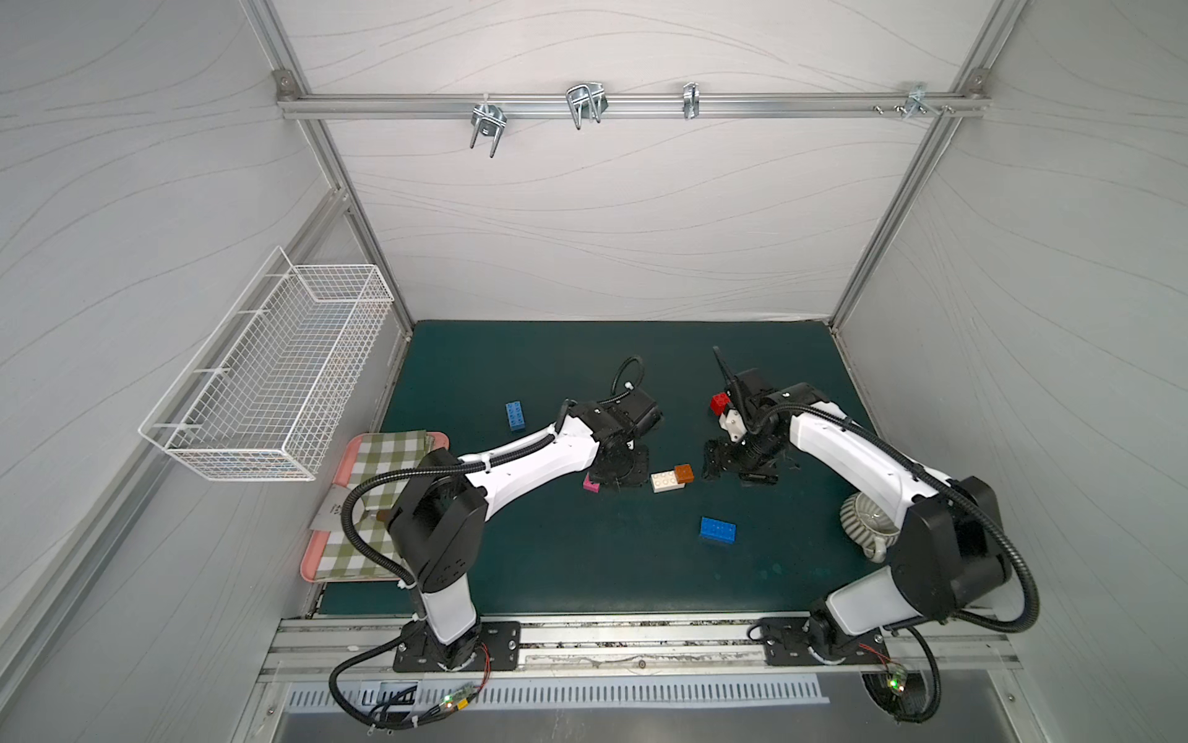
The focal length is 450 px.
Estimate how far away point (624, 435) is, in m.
0.623
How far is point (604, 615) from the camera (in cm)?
78.4
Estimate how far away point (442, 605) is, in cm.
55.4
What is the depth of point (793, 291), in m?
1.201
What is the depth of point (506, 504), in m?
0.520
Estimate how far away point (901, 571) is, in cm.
48.1
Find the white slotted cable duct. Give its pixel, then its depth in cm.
(786, 688), 71.8 cm
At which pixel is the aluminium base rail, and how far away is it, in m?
(645, 643), 0.763 m
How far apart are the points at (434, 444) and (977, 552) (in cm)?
92.4
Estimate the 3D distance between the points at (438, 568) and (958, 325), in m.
0.974
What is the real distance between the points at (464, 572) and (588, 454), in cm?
19.7
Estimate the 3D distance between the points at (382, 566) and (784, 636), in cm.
64.8
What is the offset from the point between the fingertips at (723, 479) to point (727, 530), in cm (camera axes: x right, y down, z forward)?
1.1, 10.1, 1.2
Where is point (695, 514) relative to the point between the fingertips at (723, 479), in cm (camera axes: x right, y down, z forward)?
-4.2, 8.2, 5.3
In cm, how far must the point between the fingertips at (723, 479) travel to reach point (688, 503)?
11.0
